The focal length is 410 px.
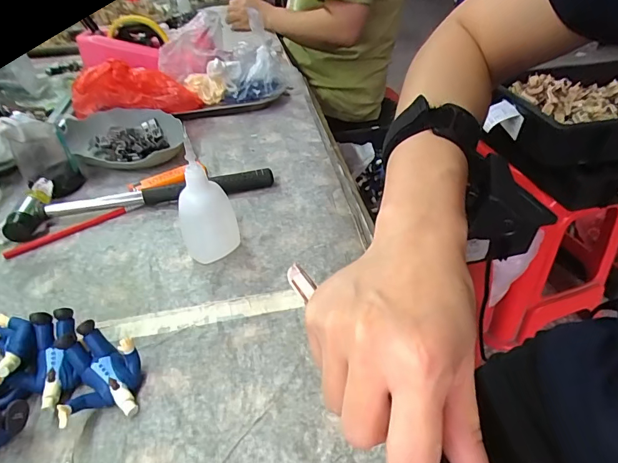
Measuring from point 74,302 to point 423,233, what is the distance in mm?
269

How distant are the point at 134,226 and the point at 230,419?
23.1 cm

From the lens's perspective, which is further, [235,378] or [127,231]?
[127,231]

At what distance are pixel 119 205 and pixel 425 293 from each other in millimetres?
341

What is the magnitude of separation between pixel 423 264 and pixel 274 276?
16.0 cm

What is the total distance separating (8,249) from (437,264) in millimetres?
378

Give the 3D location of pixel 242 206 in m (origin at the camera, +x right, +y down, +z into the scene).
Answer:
(-0.067, -0.025, 0.413)

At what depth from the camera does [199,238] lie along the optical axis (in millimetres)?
336

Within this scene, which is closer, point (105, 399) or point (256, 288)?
point (105, 399)

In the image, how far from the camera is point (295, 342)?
10.78 inches

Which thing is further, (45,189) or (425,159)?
(45,189)

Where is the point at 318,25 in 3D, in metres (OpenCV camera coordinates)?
(0.024, -0.492, 0.991)

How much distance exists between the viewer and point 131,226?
398 millimetres

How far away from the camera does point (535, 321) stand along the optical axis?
1118mm

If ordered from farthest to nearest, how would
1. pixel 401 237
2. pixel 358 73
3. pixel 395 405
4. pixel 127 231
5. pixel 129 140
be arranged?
pixel 358 73 → pixel 129 140 → pixel 127 231 → pixel 401 237 → pixel 395 405

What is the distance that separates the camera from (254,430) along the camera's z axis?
0.755 feet

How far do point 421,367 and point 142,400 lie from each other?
0.179 m

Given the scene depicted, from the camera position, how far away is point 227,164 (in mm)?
485

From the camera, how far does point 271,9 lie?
0.995 metres

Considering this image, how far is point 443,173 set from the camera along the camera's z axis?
0.756 ft

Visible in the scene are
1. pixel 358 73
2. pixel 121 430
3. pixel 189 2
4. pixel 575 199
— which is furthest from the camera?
pixel 189 2

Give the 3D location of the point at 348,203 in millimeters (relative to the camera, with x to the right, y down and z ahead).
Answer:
(39, -27, 408)

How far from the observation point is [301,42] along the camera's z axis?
1085 mm
